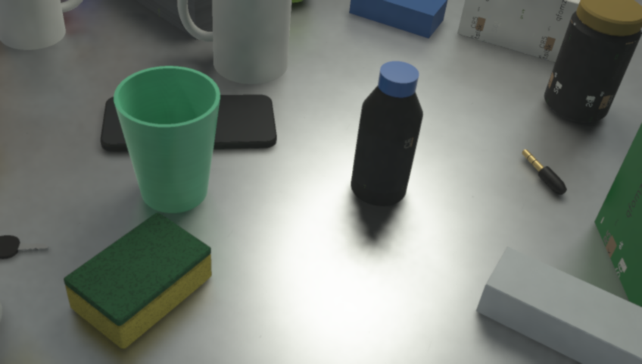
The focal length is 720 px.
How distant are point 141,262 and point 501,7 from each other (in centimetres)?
50.2

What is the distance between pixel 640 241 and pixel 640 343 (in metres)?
0.087

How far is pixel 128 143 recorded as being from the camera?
540mm

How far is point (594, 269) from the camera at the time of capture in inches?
22.54

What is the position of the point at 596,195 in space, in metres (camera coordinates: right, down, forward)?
(0.246, 0.012, 0.640)

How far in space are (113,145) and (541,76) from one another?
455 mm

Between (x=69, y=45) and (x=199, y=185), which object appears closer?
(x=199, y=185)

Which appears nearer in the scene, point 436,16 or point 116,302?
point 116,302

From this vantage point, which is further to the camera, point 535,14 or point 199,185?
point 535,14

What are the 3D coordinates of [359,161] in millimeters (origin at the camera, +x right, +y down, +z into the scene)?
(31, -17, 590)

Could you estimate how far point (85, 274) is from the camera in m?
0.486

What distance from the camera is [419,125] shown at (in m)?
0.563

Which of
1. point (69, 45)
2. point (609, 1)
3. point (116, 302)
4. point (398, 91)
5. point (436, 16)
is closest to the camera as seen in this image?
point (116, 302)

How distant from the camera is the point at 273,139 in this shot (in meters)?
0.649

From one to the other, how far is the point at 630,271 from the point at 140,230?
0.371 metres

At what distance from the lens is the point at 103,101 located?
0.683 m

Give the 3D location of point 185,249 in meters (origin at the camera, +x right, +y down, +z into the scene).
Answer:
(-0.096, 0.048, 0.511)

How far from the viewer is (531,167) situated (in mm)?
662

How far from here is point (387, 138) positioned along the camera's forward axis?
558 mm

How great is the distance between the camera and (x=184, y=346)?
488mm

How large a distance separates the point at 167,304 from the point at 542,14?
1.696ft

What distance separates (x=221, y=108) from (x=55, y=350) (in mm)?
282

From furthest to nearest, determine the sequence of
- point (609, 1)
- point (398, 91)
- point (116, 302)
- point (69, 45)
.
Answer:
1. point (69, 45)
2. point (609, 1)
3. point (398, 91)
4. point (116, 302)
